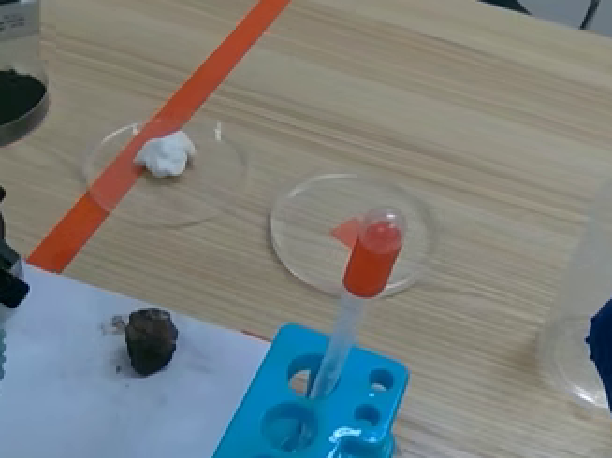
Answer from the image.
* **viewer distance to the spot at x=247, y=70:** 20.0 inches
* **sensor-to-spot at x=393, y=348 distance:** 13.9 inches
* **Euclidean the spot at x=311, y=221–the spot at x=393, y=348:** 3.7 inches
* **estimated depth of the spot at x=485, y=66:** 21.0 inches
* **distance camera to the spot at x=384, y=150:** 18.1 inches
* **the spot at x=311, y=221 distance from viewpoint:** 16.1 inches
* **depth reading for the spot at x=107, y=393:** 12.8 inches
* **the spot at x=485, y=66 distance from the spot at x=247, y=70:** 6.7 inches
